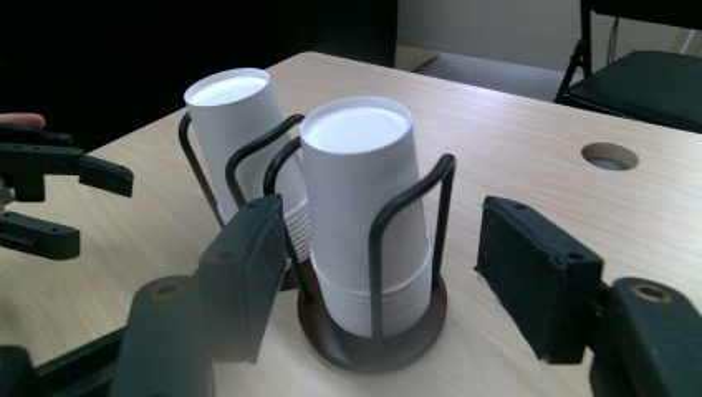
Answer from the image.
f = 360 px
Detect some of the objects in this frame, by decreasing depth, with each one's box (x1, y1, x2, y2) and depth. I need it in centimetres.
black folding chair: [555, 0, 702, 132], 90.2 cm
white paper cup stack: [184, 68, 310, 260], 20.8 cm
white paper cup stack: [300, 96, 432, 337], 15.4 cm

